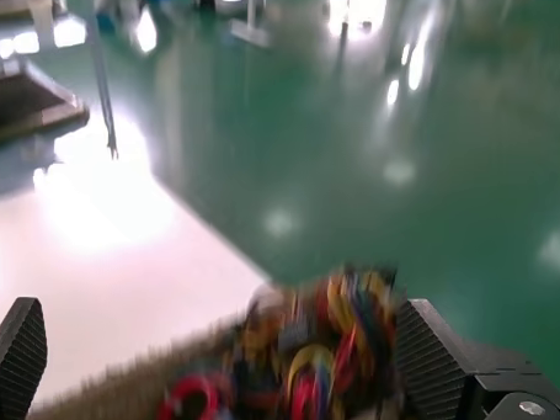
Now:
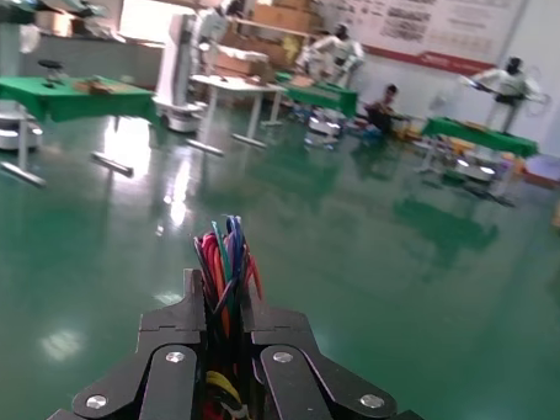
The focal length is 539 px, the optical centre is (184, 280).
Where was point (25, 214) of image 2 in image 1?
[253, 79]
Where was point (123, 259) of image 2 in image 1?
[364, 121]
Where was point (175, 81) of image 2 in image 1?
out of view
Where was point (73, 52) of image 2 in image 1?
out of view
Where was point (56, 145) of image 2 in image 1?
[279, 5]
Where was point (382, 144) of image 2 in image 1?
out of view
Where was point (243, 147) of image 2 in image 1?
out of view
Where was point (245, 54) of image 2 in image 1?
out of view
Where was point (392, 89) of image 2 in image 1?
out of view
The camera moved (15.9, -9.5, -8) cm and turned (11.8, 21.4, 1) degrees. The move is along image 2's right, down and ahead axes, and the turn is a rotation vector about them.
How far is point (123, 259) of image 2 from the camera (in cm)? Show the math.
In image 1: (364, 121)
Lens distortion: small
Corrected for the turn = (364, 121) rotated by (-11.8, -21.4, -1) degrees = (152, 241)
Disparity in x = 152 − 123 = 29 px
Pixels from centre = 152 − 184 = -32 px
Depth = (focal length × move right − pixels from centre × move ahead) / disparity = (539 × 15.9 − (-32) × (-8)) / 29 = (8570.1 − 256) / 29 = 8314.1 / 29 = 286.7 cm
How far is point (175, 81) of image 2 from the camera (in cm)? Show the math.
In image 1: out of view, so can't triangulate
Estimated depth ≈ 532.8 cm
